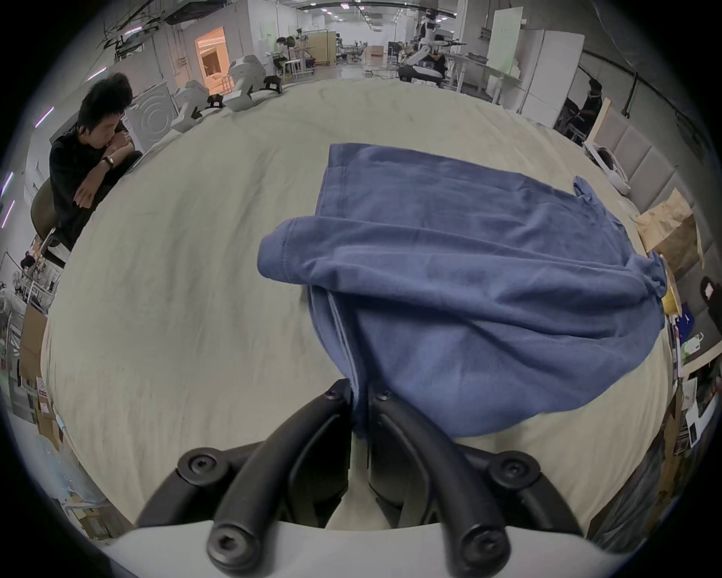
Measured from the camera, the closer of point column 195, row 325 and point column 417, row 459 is point column 417, row 459.
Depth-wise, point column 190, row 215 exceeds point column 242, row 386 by 6.9 centimeters.
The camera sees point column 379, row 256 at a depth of 13.7 centimeters.
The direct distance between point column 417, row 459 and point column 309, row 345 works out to 8.8 centimeters.
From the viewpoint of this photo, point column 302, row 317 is 13.0 centimeters away.
